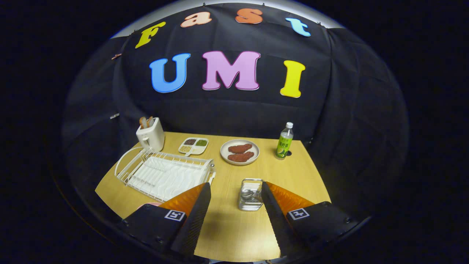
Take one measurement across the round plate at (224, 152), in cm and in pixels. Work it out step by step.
True size ≈ 20.2 cm
Edges: (220, 152), (259, 152)
Apparent size = 259 - 220 = 39 px
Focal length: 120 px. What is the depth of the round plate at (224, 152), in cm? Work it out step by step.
Distance from the camera = focal length * true size / apparent size = 120 * 20.2 / 39 = 62.2 cm
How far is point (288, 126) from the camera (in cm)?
49.4
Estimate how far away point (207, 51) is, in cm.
51.7
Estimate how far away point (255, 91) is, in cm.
67.5
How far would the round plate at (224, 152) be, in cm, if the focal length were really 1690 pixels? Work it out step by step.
Distance from the camera = focal length * true size / apparent size = 1690 * 20.2 / 39 = 875.3 cm
